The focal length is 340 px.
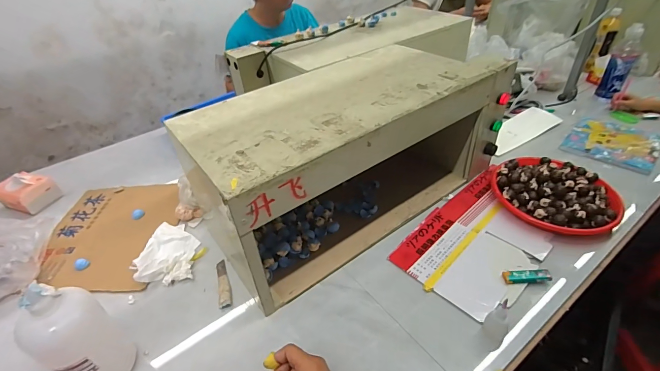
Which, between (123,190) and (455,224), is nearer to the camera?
(455,224)

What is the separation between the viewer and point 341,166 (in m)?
0.544

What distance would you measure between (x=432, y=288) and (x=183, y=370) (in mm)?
444

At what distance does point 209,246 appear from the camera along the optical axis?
2.442ft

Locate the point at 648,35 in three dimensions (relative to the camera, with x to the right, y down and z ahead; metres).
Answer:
(1.069, -0.503, 1.146)

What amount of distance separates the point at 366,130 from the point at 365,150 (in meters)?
0.034

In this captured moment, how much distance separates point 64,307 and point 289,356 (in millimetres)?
305

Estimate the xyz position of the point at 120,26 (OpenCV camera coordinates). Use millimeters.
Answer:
(-1129, -858, 1846)

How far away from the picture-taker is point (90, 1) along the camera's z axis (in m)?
1.736

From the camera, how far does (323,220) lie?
74.9cm

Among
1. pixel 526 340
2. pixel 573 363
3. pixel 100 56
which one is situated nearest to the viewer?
pixel 526 340

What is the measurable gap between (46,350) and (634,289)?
57.38 inches

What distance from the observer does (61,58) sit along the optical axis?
5.890 ft

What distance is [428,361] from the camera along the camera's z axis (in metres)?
0.525

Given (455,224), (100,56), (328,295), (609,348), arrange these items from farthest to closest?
(100,56), (609,348), (455,224), (328,295)

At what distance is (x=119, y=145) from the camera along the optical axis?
111.7 cm

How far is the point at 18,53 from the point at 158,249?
1.696 meters

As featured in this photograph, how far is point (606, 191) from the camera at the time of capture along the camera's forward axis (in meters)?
0.731

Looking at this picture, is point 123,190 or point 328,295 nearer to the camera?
point 328,295

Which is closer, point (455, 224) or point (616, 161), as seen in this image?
point (455, 224)

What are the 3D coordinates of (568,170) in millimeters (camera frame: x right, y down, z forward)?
(549, -36, 787)

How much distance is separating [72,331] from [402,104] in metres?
0.600

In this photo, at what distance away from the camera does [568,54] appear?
107.0 cm
